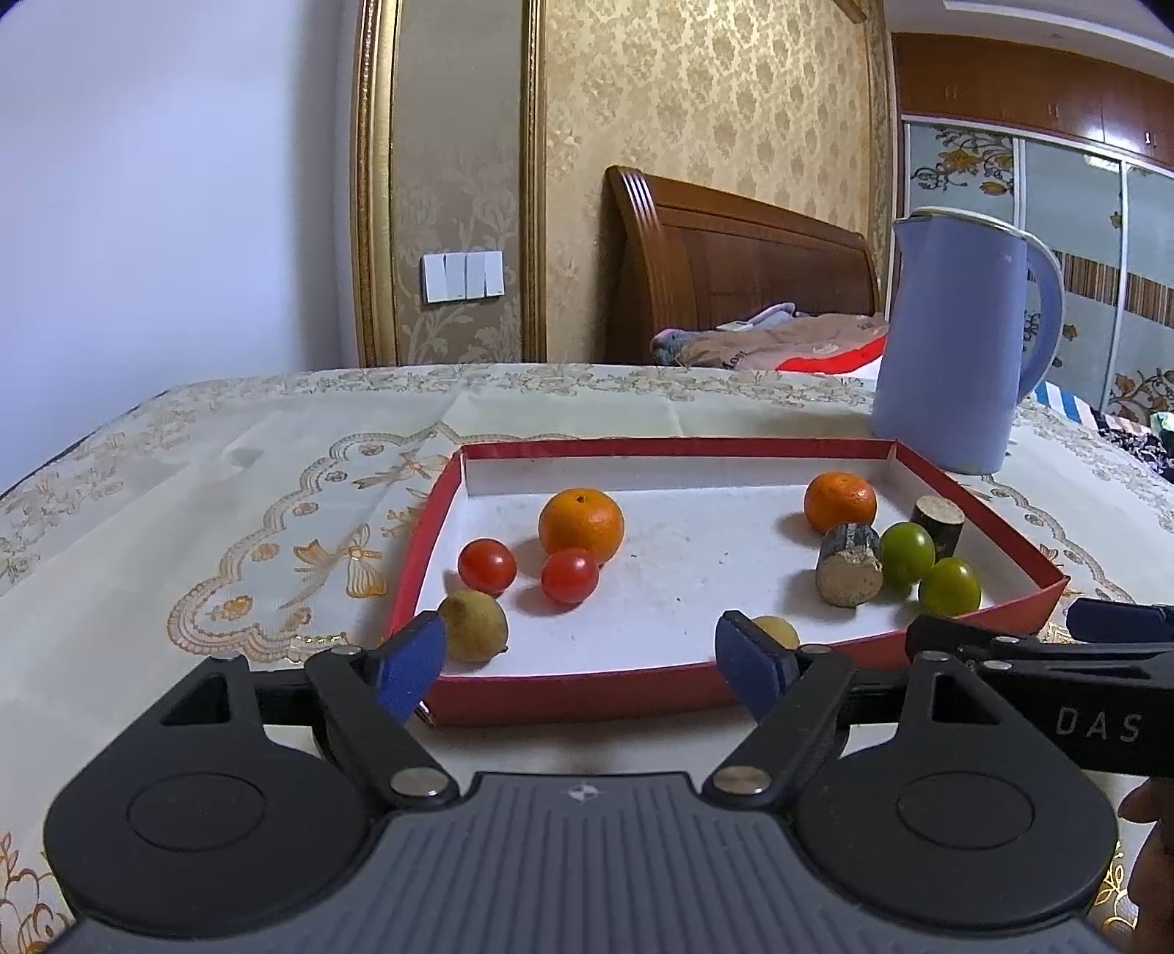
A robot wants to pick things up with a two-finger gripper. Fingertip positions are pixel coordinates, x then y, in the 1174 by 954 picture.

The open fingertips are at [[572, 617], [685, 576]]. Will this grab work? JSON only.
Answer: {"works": false, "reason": "misses"}

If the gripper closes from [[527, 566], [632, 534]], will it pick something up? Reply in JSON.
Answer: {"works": true}

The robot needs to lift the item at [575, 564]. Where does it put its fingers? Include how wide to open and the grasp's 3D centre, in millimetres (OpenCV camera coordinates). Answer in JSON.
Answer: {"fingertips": [[519, 558], [645, 554]], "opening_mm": 63, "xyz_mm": [1, 34, 272]}

